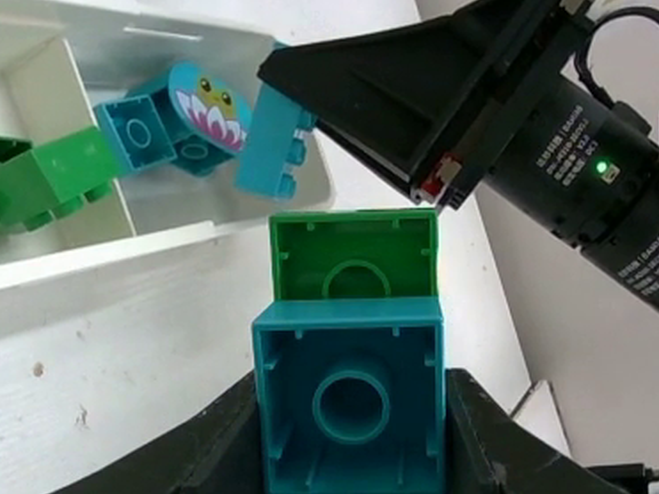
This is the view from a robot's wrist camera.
Operator: Estimate the distance from the camera to the spot at pixel column 185, row 329. Report lengths in meters.
Robot: It's 0.349 metres away.
Operator: Estimate the distance from the camera to the spot at pixel column 640, row 233. Report lengths in meters.
Robot: It's 0.271 metres away.
Operator: Estimate the distance from the camera to the spot at pixel column 288, row 274. Report lengths in meters.
Robot: It's 0.139 metres away.
Operator: Estimate the distance from the camera to the spot at pixel column 260, row 475. Report lengths in meters.
Robot: It's 0.113 metres away.
